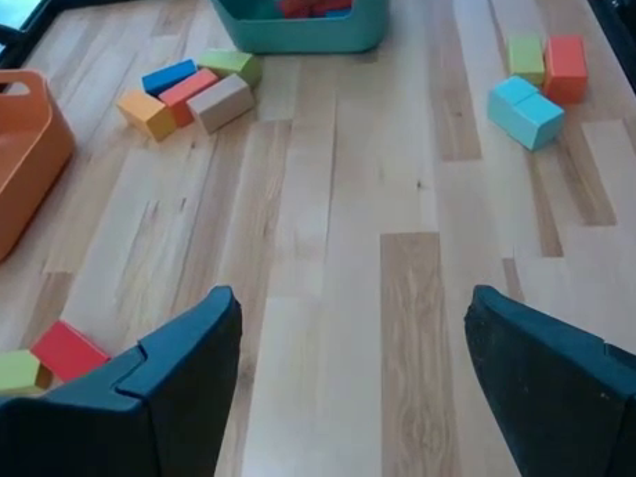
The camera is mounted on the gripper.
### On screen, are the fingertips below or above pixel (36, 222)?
Below.

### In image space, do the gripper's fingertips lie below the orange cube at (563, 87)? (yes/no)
Yes.

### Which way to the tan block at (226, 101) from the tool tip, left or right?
Left.

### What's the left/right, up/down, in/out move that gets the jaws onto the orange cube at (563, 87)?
8.6 inches right; 1.6 inches up; 12.9 inches forward.

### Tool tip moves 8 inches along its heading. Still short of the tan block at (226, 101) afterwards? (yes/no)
Yes.

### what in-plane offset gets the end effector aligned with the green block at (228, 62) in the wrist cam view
4.0 inches left; 2.4 inches up.

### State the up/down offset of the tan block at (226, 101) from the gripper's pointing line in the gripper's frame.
0.9 inches up.

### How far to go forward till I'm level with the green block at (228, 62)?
16.9 inches.

